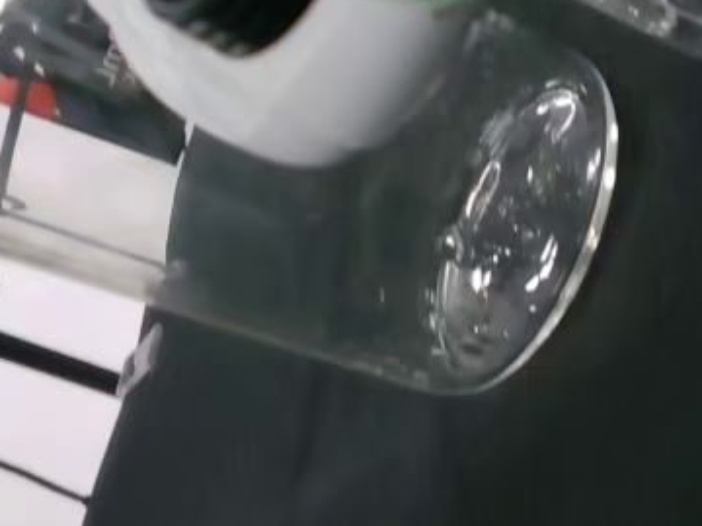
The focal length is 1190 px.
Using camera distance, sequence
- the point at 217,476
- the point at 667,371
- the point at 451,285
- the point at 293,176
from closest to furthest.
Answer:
the point at 667,371 < the point at 293,176 < the point at 451,285 < the point at 217,476

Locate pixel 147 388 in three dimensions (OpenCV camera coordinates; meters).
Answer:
(-0.076, 0.047, 0.454)

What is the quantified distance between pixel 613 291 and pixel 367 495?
78 mm

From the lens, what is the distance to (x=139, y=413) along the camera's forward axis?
44.9cm

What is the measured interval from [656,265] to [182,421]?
24.8 cm

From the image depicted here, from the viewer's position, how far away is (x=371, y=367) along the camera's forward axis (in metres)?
0.191

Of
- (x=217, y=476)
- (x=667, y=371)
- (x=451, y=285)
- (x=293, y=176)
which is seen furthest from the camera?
(x=217, y=476)

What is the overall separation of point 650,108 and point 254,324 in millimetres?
68

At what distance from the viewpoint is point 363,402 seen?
0.800ft

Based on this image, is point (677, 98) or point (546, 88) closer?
point (677, 98)

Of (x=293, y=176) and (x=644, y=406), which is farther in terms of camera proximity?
(x=293, y=176)

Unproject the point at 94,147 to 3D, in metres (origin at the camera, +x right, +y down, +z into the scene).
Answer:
(-0.034, -0.016, 0.162)

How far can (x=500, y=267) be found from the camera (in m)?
0.196

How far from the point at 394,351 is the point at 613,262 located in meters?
0.040

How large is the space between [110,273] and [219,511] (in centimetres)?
15.6

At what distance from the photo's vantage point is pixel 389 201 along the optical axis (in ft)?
0.627

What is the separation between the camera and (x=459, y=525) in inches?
7.43

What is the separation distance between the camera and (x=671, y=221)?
0.524 ft

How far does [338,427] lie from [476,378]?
0.067 meters

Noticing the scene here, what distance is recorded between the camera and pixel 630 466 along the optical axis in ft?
0.496

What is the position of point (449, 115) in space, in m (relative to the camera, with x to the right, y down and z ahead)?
(0.016, -0.025, 0.197)

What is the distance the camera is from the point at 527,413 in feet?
0.589
